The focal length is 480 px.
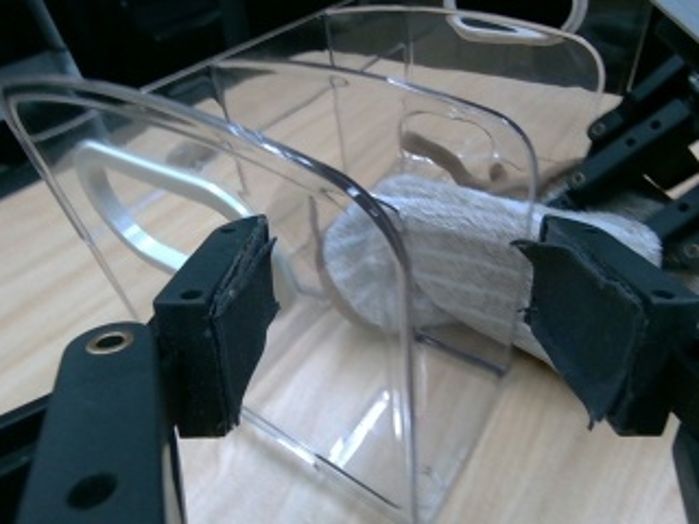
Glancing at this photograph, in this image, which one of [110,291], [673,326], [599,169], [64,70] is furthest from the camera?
[64,70]

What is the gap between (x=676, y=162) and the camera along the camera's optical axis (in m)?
0.19

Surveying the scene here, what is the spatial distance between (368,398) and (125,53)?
2.13 m

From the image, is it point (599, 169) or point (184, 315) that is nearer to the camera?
point (184, 315)

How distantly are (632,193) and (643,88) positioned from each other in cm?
4.3

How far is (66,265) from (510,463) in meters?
0.29

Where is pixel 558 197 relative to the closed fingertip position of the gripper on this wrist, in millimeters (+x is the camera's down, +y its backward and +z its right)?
(-24, -100, 83)

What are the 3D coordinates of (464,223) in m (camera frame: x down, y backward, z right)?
(-0.015, -0.185, 0.045)

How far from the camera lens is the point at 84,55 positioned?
1.83m

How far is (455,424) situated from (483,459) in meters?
0.02

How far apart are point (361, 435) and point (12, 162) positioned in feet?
7.40

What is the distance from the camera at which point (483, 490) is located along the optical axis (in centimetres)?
17.7

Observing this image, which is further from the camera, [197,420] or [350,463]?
[350,463]

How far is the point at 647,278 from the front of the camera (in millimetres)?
75

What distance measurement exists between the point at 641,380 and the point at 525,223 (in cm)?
11.3

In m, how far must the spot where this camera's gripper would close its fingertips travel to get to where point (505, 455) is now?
0.12

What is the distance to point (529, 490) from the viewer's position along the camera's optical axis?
0.572 feet

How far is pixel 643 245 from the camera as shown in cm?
16.1

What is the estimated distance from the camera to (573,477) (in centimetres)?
17.5

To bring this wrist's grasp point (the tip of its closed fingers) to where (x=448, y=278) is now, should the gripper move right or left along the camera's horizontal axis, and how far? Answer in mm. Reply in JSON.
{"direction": "right", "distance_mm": 33}

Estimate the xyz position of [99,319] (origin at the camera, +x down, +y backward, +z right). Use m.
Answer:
(0.033, -0.273, -0.141)

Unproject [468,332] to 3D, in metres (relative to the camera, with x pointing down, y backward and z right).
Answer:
(0.035, -0.231, 0.059)

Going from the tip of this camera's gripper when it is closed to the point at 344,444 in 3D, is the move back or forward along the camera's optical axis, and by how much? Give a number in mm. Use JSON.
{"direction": "forward", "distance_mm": 91}

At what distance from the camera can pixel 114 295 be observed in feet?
0.94

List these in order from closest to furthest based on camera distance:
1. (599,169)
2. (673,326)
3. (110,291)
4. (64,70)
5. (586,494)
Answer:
(673,326) → (586,494) → (599,169) → (110,291) → (64,70)

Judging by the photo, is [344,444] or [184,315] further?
[344,444]

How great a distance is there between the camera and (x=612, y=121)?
0.637ft
